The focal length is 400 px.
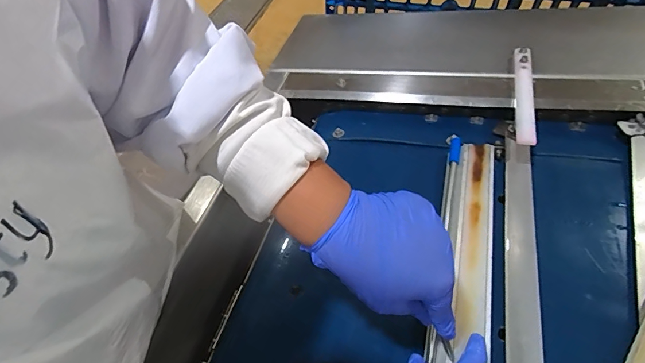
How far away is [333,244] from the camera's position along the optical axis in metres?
0.268

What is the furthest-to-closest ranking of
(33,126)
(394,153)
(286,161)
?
(394,153)
(286,161)
(33,126)

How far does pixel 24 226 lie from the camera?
180 millimetres

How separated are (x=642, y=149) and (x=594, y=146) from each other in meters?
0.048

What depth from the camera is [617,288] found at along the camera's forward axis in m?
0.380

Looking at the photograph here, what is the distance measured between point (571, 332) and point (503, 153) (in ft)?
0.739

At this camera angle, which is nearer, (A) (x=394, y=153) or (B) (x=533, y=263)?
(B) (x=533, y=263)

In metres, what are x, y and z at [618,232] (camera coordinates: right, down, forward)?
(0.311, 0.054, 0.419)

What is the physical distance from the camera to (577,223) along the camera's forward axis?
0.434m

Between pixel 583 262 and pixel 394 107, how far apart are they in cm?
31.8

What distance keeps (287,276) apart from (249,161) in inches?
8.66

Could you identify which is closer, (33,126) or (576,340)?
(33,126)

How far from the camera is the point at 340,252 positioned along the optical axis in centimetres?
26.7

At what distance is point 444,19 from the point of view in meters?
0.756

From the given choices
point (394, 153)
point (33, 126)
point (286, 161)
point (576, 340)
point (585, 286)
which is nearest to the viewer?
point (33, 126)

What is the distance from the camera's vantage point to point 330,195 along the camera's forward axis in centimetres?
27.6

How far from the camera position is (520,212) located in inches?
17.91

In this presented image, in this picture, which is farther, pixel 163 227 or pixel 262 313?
pixel 262 313

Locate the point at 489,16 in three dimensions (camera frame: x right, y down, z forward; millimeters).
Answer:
(299, -296, 716)

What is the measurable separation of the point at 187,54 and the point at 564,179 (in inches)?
17.57

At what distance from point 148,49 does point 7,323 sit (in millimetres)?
164

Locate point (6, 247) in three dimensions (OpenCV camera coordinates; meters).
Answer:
(-0.135, 0.028, 0.170)

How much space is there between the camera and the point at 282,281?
17.65 inches
